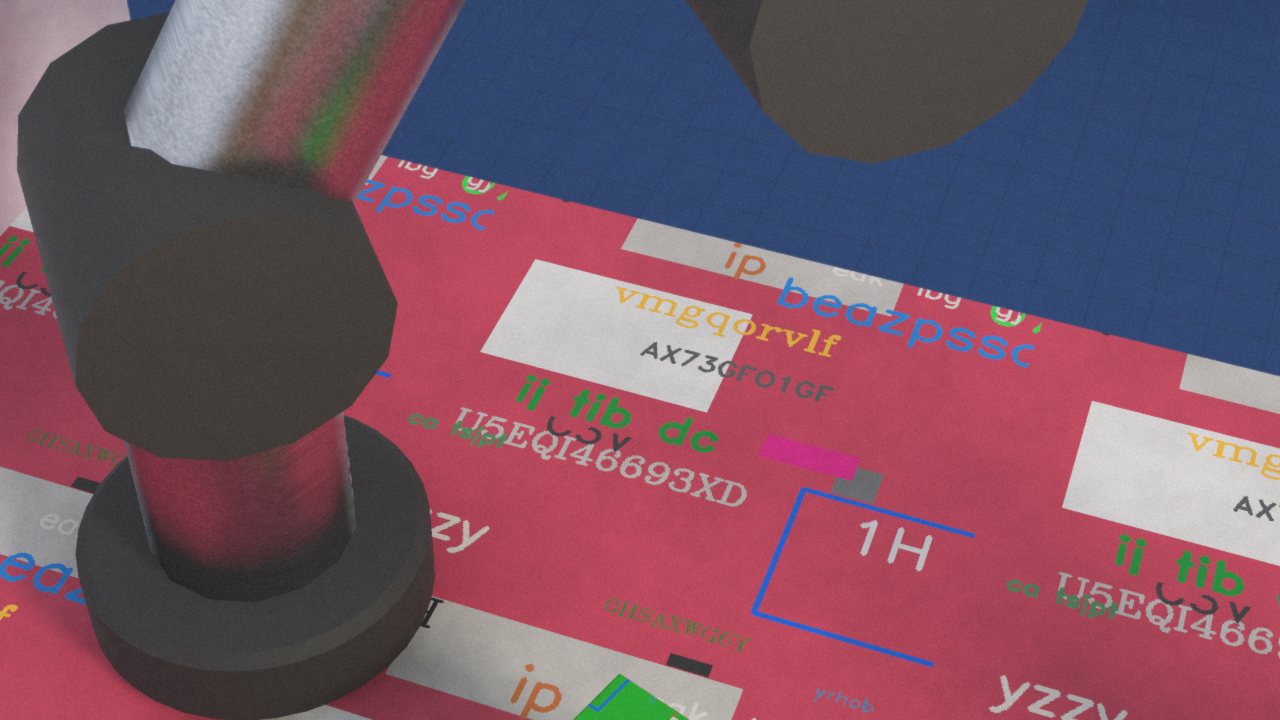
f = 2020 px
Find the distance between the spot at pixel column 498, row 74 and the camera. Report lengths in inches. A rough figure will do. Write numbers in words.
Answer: Seventy-seven inches.
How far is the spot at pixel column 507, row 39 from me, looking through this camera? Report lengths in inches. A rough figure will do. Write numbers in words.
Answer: Seventy-eight inches.
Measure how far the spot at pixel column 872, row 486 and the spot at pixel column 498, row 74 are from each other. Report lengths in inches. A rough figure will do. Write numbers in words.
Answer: Fifty inches.
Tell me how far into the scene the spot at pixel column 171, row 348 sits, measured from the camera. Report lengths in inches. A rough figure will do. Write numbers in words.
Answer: Twenty-two inches.
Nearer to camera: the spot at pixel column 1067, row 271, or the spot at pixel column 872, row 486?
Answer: The spot at pixel column 872, row 486.
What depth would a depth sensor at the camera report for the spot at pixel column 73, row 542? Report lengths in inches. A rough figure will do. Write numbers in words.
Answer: Twenty-nine inches.
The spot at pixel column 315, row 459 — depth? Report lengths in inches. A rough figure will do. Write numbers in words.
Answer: Twenty-five inches.
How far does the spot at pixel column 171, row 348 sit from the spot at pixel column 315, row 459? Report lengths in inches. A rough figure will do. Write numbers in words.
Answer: Four inches.
